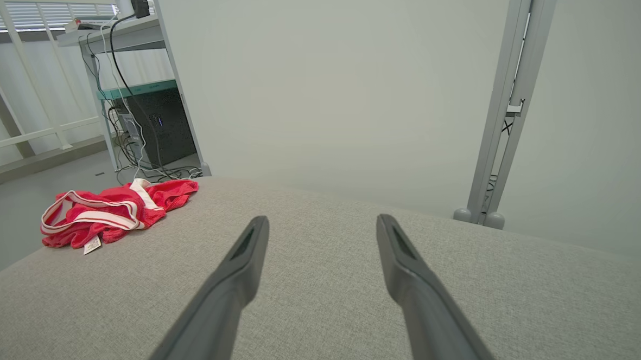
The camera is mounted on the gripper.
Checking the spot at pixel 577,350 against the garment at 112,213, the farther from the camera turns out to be the garment at 112,213.
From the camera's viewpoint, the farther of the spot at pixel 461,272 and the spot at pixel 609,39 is the spot at pixel 609,39.
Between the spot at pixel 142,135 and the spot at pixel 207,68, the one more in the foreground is the spot at pixel 207,68.
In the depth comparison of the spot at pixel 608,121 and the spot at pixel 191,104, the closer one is the spot at pixel 608,121.
